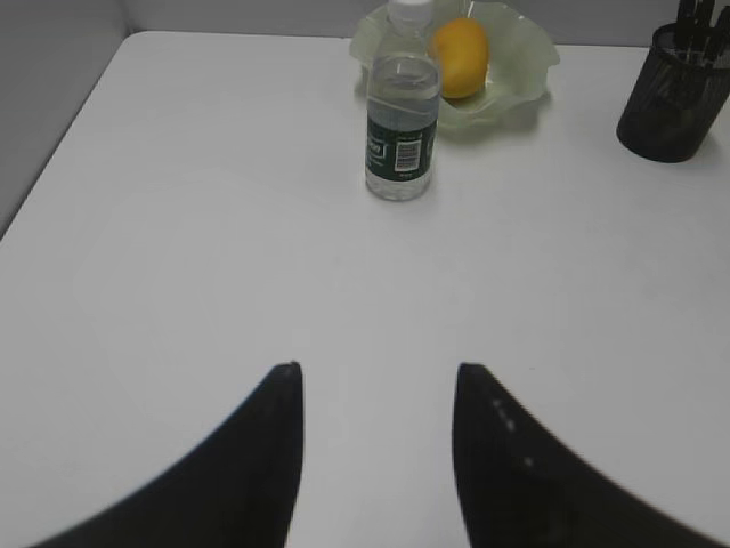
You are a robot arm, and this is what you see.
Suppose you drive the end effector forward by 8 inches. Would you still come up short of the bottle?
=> yes
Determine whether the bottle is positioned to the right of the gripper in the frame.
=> yes
